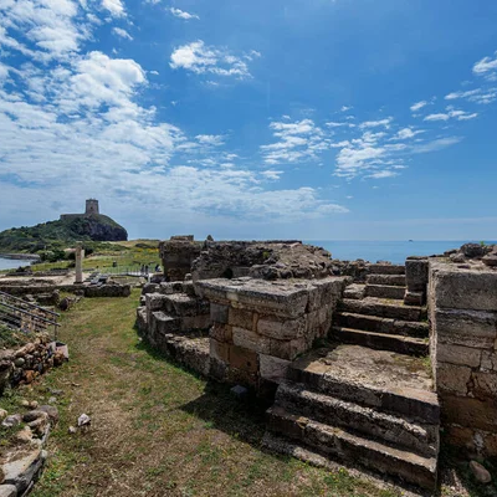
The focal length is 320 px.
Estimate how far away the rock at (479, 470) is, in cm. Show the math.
Opposite edges: (473, 460), (486, 484)
Physical size: about 29.4 cm
Apparent size = sqrt((486 - 473)^2 + (484 - 460)^2) = 27 px
Distance = focal length * physical size / apparent size = 320 * 29.4 / 27 = 348.4 cm
